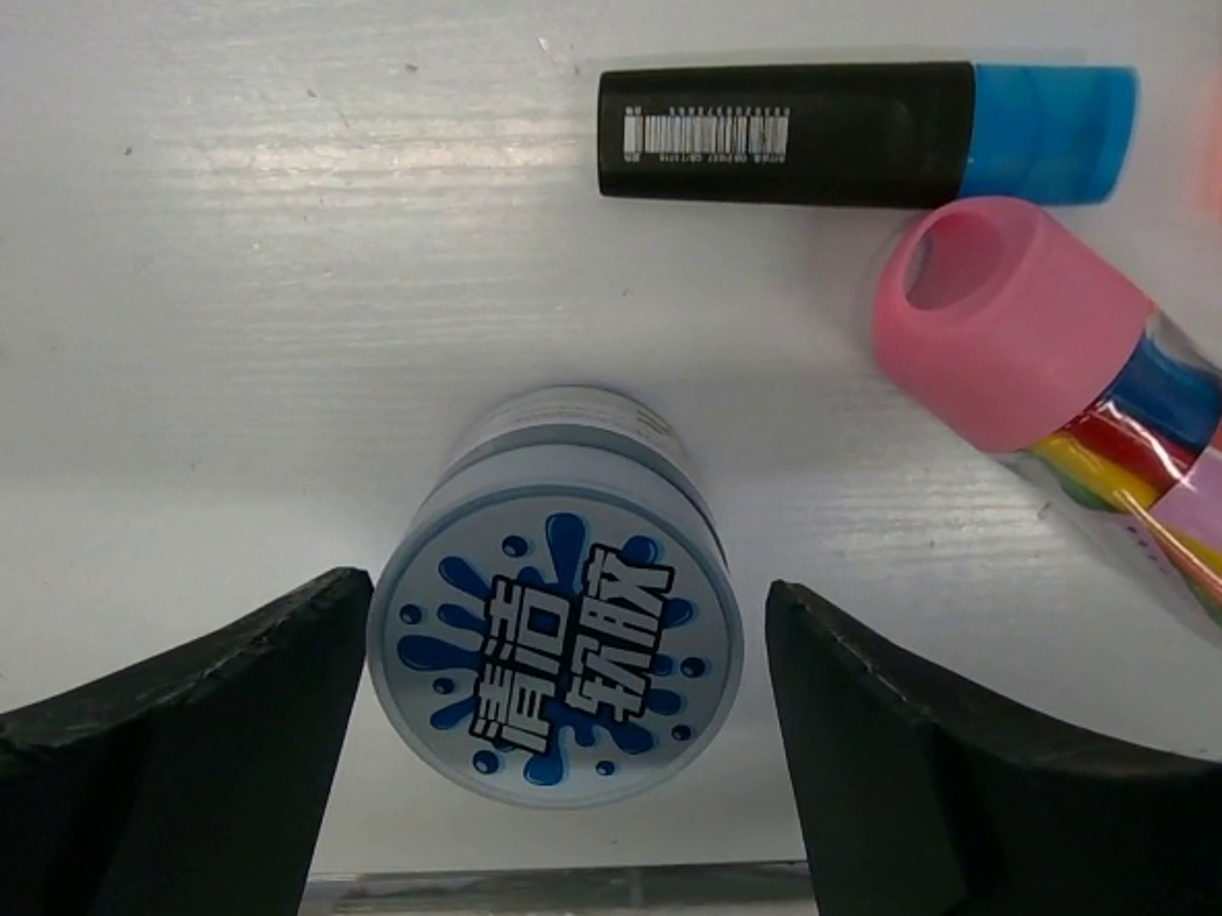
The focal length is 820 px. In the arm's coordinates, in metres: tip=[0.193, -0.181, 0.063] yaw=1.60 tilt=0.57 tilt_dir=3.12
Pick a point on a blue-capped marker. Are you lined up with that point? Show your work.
Blue-capped marker: pixel (896, 133)
Where the gripper would land: (562, 594)
Gap right in the picture ~ 0.065 m
Gap up in the picture ~ 0.082 m
Picture right, in the arm's axes = (cos(yaw), sin(yaw)) = (cos(1.60), sin(1.60)) = (-0.029, 1.000)
Picture up, in the arm's axes = (-sin(yaw), cos(yaw)) = (-1.000, -0.029)
Move = gap right * picture right + gap up * picture up = 0.065 * (-0.029, 1.000) + 0.082 * (-1.000, -0.029) = (-0.084, 0.063) m
New position = tip + move = (0.193, -0.181) + (-0.084, 0.063) = (0.109, -0.118) m
Length of the move = sqrt((-0.084)**2 + 0.063**2) = 0.105 m
Lined up (within 0.02 m)? 0.105 >= 0.02, so no
